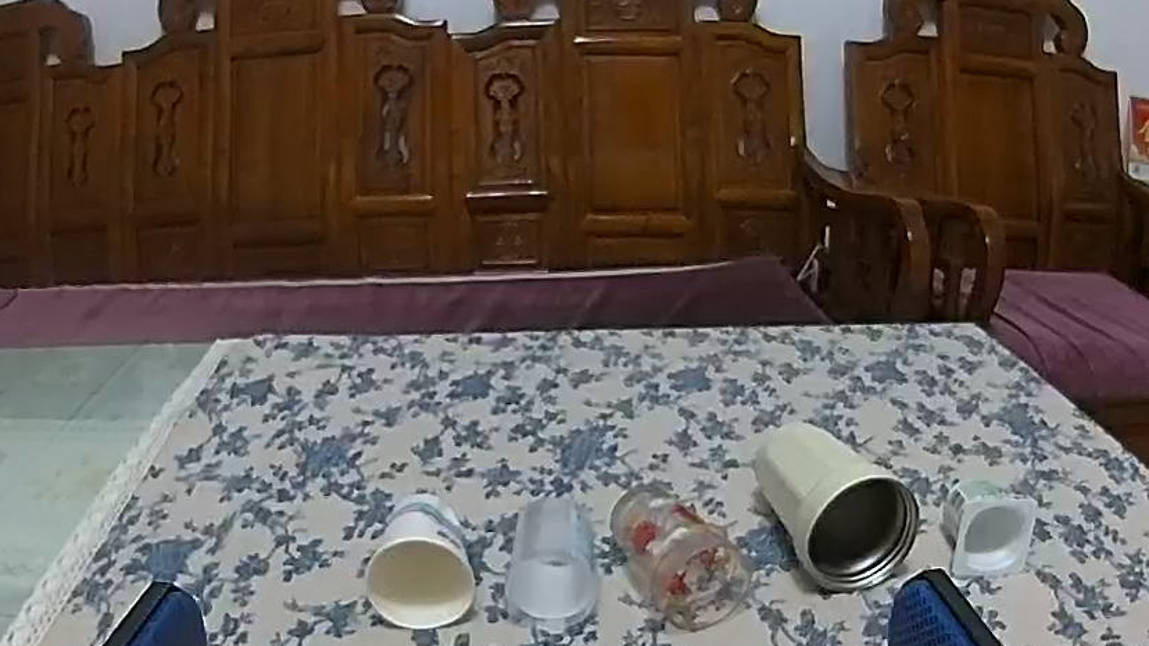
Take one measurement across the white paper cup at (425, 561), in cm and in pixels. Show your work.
Physical size ≈ 6.5 cm
Opposite edges: (368, 561), (469, 561)
Size in pixels = 469 - 368 = 101 px
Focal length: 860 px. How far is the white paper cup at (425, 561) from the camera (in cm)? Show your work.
Distance from the camera = focal length · physical size / size in pixels = 860 · 6.5 / 101 = 55.3 cm
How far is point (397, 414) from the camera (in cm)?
83.5
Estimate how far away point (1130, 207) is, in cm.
159.0
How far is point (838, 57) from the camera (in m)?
1.648
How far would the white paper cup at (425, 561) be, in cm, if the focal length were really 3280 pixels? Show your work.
Distance from the camera = focal length · physical size / size in pixels = 3280 · 6.5 / 101 = 211.1 cm
